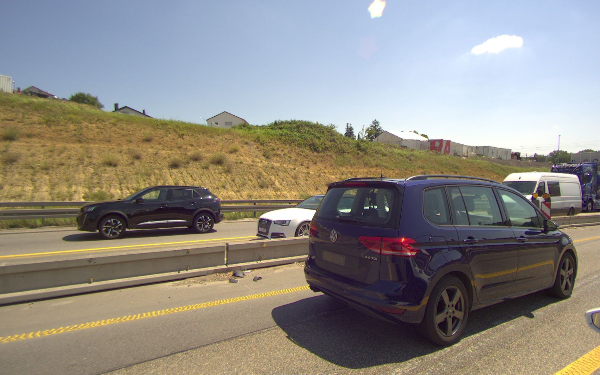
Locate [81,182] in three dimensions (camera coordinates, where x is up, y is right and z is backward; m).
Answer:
(0.35, -11.01, -15.36)

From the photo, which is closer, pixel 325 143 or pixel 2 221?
pixel 2 221

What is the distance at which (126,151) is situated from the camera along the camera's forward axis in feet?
61.8

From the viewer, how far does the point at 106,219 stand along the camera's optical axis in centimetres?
885

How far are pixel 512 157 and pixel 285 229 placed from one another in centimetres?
8195

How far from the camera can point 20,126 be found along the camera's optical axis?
17.2 m

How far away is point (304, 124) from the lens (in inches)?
1274

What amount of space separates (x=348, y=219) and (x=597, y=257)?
801cm

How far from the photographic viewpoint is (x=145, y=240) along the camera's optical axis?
27.4ft

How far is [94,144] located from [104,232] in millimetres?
11381

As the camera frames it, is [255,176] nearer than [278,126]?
Yes

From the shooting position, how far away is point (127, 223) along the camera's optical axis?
9023mm

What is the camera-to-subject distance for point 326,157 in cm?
2833

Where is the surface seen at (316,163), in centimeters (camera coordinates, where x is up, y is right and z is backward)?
(213, 122, -2644)

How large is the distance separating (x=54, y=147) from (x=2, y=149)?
2.01m

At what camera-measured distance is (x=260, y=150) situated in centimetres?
2503

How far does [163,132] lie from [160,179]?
5937 millimetres

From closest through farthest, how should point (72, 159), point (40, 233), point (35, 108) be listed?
1. point (40, 233)
2. point (72, 159)
3. point (35, 108)

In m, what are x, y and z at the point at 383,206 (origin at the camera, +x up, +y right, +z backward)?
(-0.16, 0.77, -2.91)

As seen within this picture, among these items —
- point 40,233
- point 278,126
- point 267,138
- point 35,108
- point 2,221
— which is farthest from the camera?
point 278,126

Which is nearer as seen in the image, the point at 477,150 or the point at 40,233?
the point at 40,233

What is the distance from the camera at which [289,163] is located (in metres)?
25.0

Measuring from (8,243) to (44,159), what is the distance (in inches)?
393
